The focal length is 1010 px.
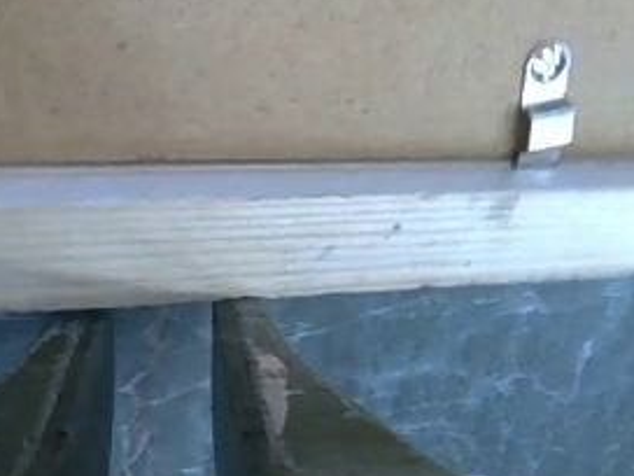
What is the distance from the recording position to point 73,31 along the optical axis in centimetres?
12.5

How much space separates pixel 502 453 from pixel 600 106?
0.074 m

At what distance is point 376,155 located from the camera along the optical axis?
0.158 meters

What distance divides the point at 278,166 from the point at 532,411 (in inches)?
3.38

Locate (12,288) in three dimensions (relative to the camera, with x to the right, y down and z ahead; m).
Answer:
(-0.043, 0.007, 0.138)

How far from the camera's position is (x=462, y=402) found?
0.197 m

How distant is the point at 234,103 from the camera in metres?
0.142

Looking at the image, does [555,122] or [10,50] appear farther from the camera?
[555,122]

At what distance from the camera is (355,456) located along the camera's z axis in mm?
85

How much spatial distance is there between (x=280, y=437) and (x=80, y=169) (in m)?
0.062

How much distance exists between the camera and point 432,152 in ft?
0.534

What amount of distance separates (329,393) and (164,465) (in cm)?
7.9

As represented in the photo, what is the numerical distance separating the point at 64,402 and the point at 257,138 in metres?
0.063

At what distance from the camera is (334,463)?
0.271 feet

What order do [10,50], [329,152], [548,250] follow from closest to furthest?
[10,50]
[329,152]
[548,250]

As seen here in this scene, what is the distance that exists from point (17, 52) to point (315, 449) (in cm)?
6.7

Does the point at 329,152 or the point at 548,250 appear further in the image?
the point at 548,250

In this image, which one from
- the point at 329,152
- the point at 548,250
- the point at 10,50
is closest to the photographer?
the point at 10,50

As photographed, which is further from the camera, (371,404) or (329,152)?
(371,404)

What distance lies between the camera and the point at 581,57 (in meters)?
0.166

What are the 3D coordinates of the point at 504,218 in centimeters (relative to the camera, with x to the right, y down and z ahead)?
(3.0, -0.3, 16.9)

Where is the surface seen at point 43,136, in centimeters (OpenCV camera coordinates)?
(-3.7, -1.4, 13.1)

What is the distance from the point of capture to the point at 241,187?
0.146 m
